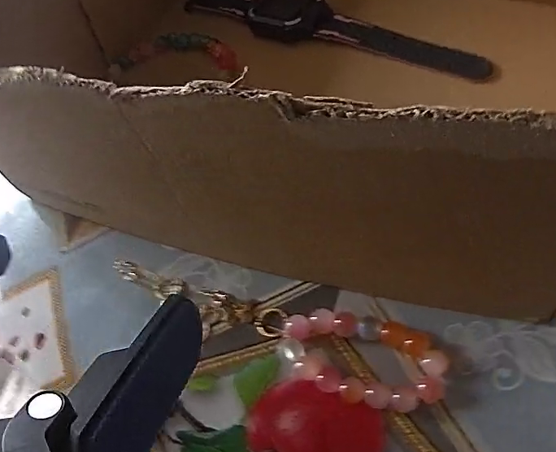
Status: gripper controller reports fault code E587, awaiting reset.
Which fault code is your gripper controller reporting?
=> Fault code E587.
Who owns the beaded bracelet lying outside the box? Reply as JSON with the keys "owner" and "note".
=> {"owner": null, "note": "I can't tell who owns the bracelet from the photo."}
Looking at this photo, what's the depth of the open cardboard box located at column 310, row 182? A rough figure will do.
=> Roughly 14 centimeters
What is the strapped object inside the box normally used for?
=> It is a watch, normally worn on the wrist to tell the time.
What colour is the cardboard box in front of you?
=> The cardboard box is brown.
